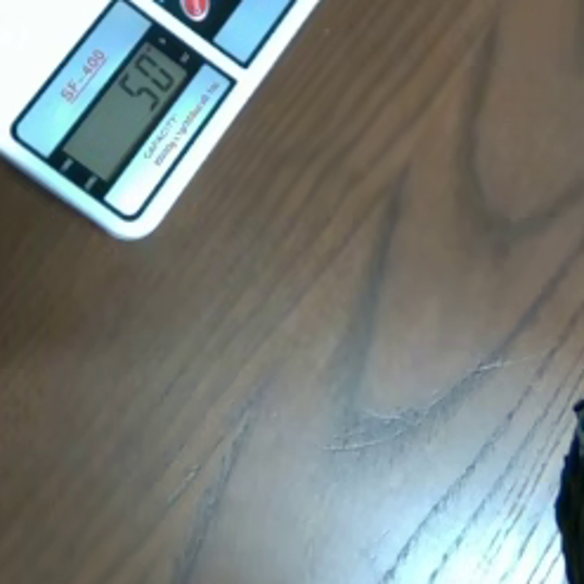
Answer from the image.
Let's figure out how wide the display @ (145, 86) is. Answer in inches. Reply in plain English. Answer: 0.8 inches
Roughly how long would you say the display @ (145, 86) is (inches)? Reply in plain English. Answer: I make the display @ (145, 86) about 2.0 inches.
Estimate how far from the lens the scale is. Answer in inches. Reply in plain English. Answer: Roughly 11.0 inches from the viewpoint.
